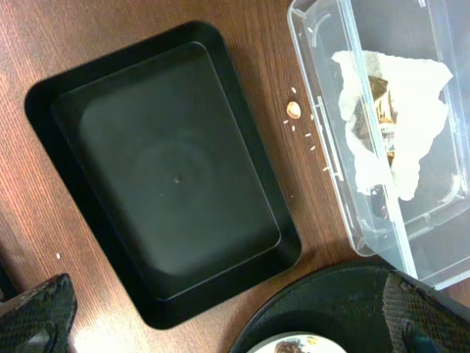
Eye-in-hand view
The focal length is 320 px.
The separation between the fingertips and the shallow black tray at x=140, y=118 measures eleven inches.
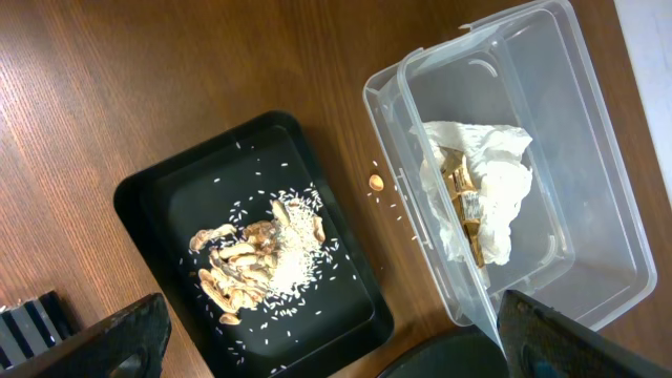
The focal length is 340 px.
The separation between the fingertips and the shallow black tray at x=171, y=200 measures twelve inches.
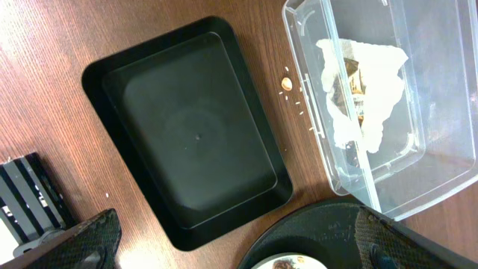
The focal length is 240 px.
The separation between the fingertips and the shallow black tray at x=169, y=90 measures eleven inches.
